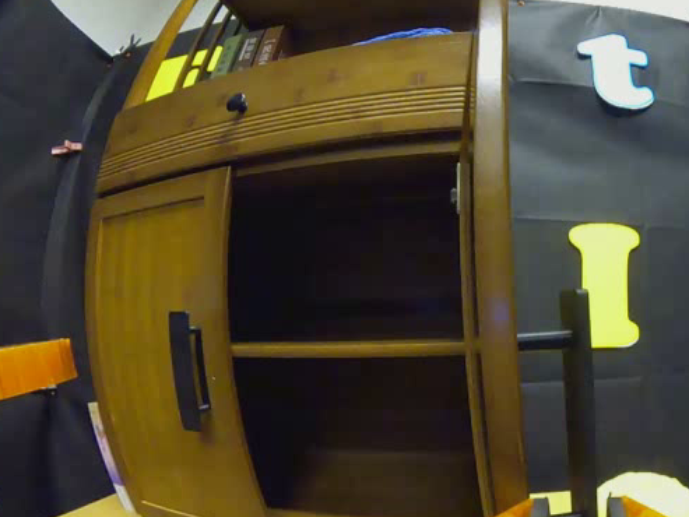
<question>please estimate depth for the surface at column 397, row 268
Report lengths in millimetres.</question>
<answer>748 millimetres from the camera.</answer>
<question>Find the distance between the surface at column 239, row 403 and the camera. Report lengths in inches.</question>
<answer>The depth is 18 inches.</answer>
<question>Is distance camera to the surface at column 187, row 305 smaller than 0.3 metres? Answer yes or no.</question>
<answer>No</answer>
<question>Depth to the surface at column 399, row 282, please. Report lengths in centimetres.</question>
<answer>Estimated at 74 centimetres.</answer>
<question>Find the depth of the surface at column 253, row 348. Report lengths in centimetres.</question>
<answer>It's 46 centimetres away.</answer>
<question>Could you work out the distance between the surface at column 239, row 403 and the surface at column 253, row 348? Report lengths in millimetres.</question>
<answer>Estimated: 68 millimetres.</answer>
